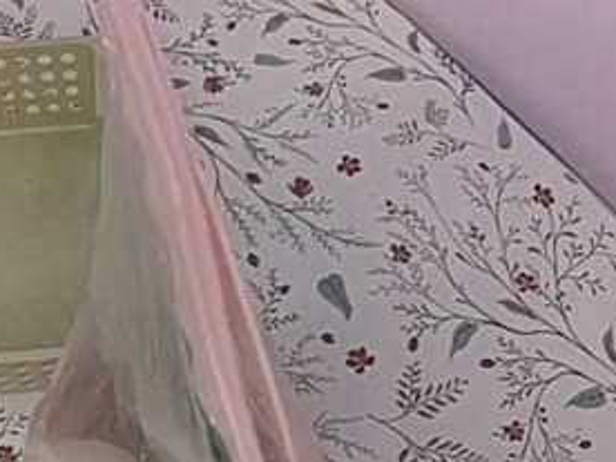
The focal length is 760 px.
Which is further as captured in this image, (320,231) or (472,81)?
(472,81)

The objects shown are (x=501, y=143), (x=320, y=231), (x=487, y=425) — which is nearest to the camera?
(x=487, y=425)

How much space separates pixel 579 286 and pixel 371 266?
0.493 ft

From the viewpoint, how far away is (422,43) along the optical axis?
602 millimetres

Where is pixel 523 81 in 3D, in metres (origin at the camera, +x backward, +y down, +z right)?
(-0.567, -0.116, 0.166)

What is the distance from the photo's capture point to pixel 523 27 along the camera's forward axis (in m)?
0.536

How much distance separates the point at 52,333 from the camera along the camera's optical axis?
0.440m

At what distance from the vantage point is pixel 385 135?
1.806ft

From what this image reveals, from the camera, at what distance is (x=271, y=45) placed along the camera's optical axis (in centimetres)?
57.7

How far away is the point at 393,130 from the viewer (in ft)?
1.813

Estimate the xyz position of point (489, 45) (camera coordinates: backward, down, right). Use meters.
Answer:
(-0.573, -0.145, 0.141)

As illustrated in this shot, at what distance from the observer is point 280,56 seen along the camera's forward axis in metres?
0.573

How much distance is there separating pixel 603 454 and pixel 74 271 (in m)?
0.358

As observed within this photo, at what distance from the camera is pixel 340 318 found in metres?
0.475

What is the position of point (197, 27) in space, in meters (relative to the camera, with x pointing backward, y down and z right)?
(-0.576, -0.158, -0.086)

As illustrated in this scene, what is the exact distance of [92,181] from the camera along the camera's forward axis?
49.5 centimetres

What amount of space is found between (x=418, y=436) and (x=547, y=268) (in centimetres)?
15.7

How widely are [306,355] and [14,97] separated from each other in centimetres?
25.4

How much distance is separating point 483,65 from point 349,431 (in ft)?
1.031

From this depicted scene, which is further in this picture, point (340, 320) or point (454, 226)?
point (454, 226)

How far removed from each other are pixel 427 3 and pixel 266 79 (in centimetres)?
15.1

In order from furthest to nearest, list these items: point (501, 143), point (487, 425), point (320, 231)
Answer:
point (501, 143), point (320, 231), point (487, 425)
